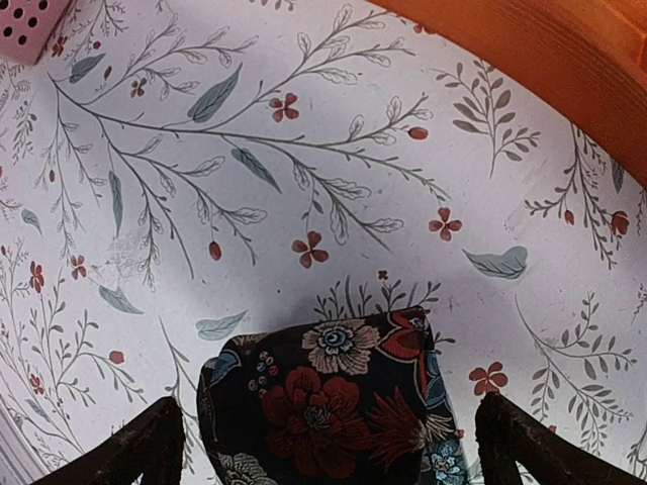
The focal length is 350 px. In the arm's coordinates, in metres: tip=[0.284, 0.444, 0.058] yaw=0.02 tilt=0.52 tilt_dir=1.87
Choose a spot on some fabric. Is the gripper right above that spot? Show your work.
Fabric: at (338, 401)
Where the gripper would land: (329, 416)
Offset right in the image ~ 0.004 m
Offset up in the image ~ 0.010 m
Image right, in the arm's axes = (cos(yaw), sin(yaw)) = (cos(0.02), sin(0.02)) = (1.000, 0.020)
Image up, in the arm's axes = (-sin(yaw), cos(yaw)) = (-0.020, 1.000)
Move = offset right * image right + offset up * image up = 0.004 * (1.000, 0.020) + 0.010 * (-0.020, 1.000) = (0.004, 0.010) m
Goal = tip + move = (0.284, 0.444) + (0.004, 0.010) = (0.288, 0.454) m
Length of the move = sqrt(0.004**2 + 0.010**2) = 0.011 m
Lined up (within 0.02 m)? 0.011 < 0.02, so yes
